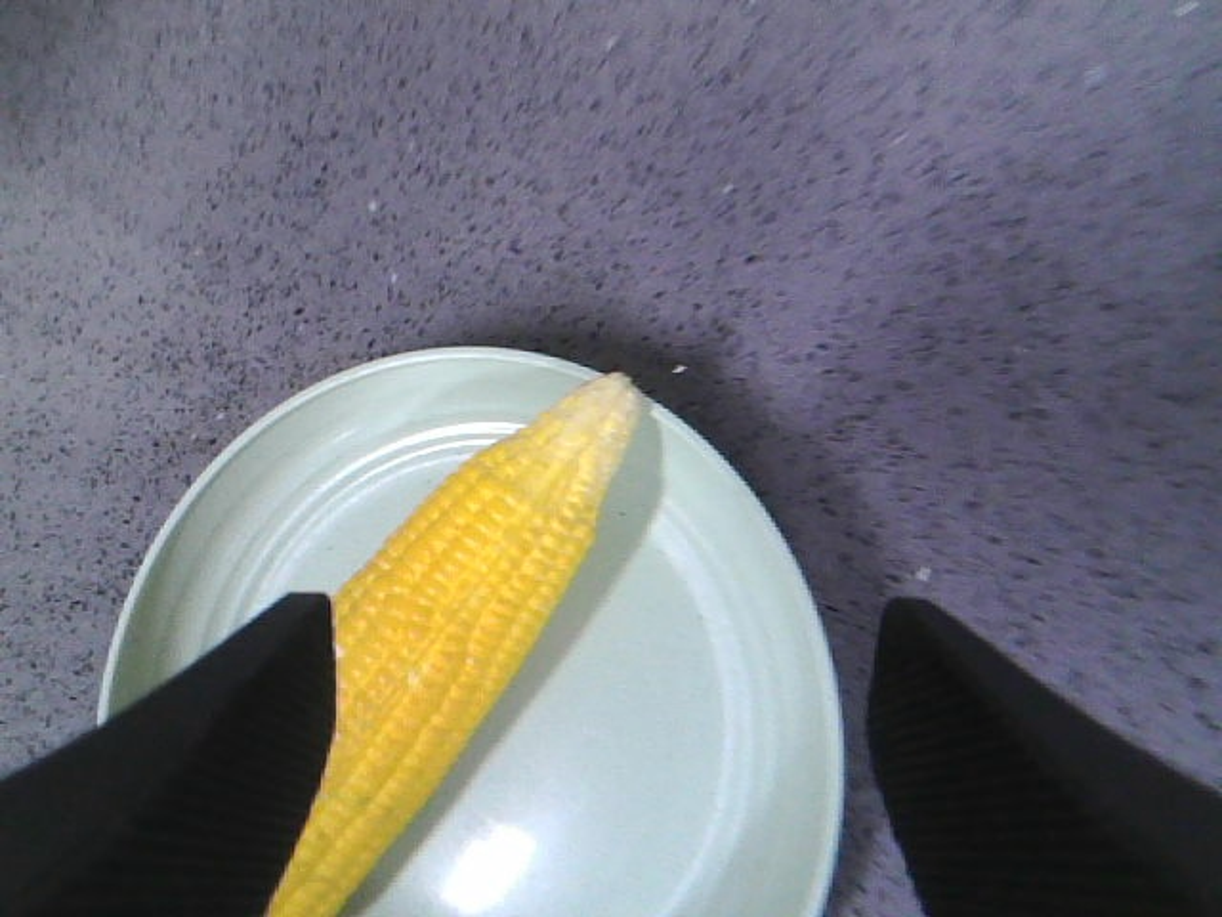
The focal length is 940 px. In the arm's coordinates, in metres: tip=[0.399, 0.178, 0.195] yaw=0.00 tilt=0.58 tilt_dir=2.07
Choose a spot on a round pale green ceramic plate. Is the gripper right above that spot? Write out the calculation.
Round pale green ceramic plate: at (655, 768)
Where the gripper would land: (742, 612)
Offset right in the picture ≈ -0.023 m
Offset up in the picture ≈ -0.040 m
Picture right, in the arm's axes = (cos(yaw), sin(yaw)) = (cos(0.00), sin(0.00)) = (1.000, 0.000)
Picture up, in the arm's axes = (-sin(yaw), cos(yaw)) = (0.000, 1.000)
Move = offset right × picture right + offset up × picture up = -0.023 × (1.000, 0.000) + (-0.040) × (0.000, 1.000) = (-0.023, -0.040) m
Target = tip + move = (0.399, 0.178) + (-0.023, -0.040) = (0.376, 0.138) m
Length of the move = √((-0.023)² + (-0.040)²) = 0.046 m
Lined up (within 0.02 m)? 0.046 ≥ 0.02, so no
